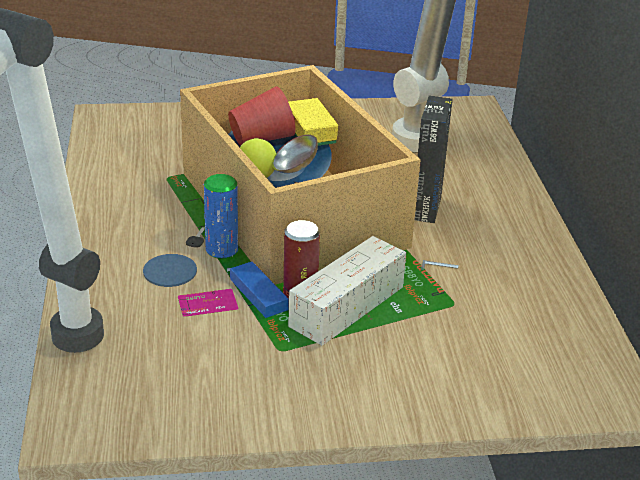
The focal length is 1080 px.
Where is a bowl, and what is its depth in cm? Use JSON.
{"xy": [295, 154], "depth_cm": 180.8}
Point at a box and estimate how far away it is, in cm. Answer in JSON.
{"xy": [346, 290], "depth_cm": 158.1}
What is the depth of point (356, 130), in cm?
185.6
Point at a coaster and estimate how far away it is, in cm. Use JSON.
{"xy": [170, 270], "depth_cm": 171.8}
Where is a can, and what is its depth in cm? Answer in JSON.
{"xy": [300, 253], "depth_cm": 158.7}
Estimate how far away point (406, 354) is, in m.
1.572
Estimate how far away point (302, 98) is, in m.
1.996
